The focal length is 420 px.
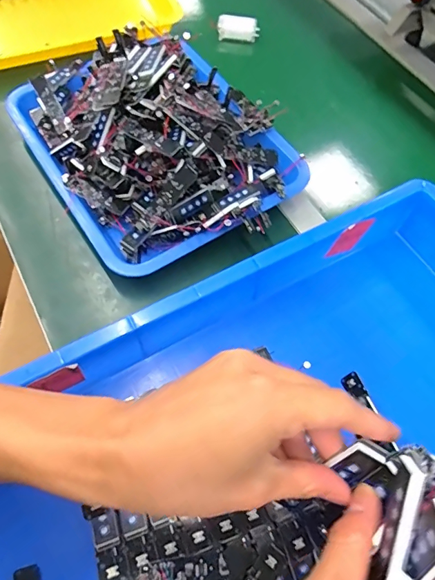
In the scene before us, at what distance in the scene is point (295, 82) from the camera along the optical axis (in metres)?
0.901

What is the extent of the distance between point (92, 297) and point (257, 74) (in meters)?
0.721

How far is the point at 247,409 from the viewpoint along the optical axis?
174 millimetres

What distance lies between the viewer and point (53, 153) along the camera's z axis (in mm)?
501

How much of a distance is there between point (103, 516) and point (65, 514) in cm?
5.4

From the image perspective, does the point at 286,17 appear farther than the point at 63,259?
Yes

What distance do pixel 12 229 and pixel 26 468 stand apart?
360 mm

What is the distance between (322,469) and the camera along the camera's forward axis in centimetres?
21.1

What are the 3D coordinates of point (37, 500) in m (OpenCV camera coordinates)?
(-0.146, 0.171, 0.338)

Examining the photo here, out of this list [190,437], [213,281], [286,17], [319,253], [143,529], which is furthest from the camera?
[286,17]

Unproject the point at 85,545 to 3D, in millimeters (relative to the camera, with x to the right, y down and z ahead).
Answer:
(-105, 203, 332)

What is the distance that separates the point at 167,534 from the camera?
0.299 m

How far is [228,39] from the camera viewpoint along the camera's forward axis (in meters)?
0.668

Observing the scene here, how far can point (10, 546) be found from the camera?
325 mm

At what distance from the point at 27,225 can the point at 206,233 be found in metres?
0.210

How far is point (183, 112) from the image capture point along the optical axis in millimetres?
428

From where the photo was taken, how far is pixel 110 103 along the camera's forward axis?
412mm

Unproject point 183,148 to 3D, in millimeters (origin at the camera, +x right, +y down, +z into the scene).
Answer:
(-34, -143, 422)

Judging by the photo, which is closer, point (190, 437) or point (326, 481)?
point (190, 437)

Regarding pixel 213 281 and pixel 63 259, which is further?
pixel 63 259

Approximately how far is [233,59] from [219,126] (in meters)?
0.538

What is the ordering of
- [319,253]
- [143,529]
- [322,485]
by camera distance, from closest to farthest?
[322,485] < [143,529] < [319,253]
